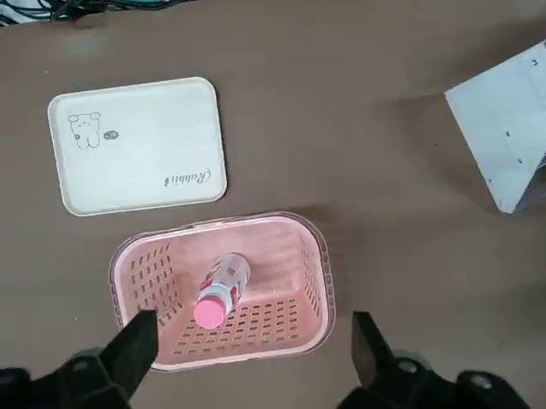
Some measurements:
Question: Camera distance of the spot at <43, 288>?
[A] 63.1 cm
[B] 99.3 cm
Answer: [A]

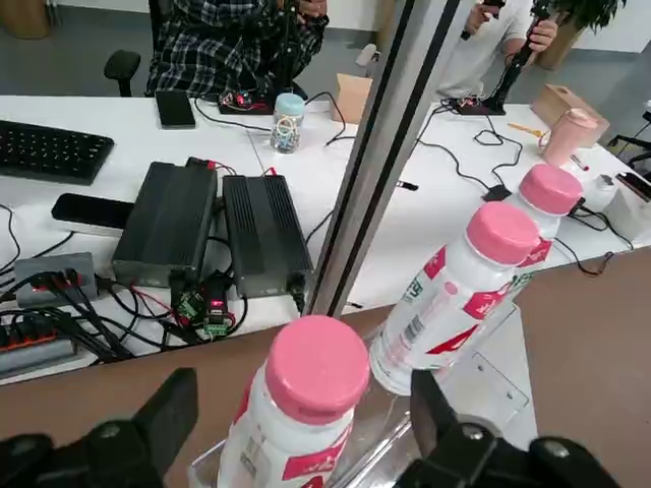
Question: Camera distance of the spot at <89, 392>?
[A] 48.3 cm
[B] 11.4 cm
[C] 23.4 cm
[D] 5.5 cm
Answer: [A]

